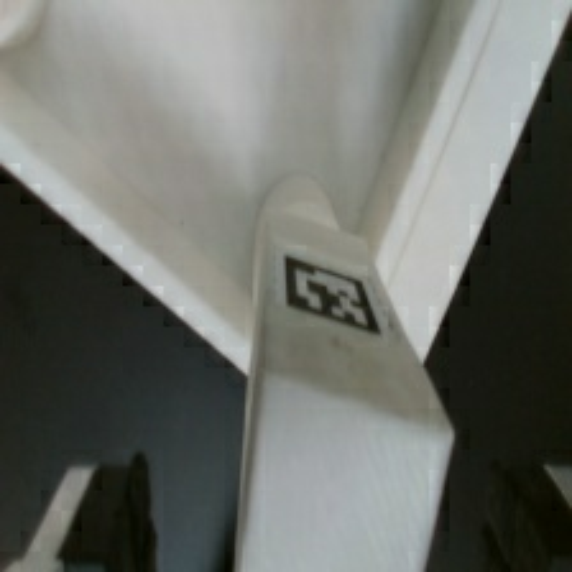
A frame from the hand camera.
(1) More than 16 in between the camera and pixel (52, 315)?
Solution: no
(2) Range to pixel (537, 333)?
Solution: About 18.2 cm.
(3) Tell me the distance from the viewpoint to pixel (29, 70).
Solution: About 14.1 cm from the camera.
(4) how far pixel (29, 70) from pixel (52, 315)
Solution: About 5.3 cm, straight-line.
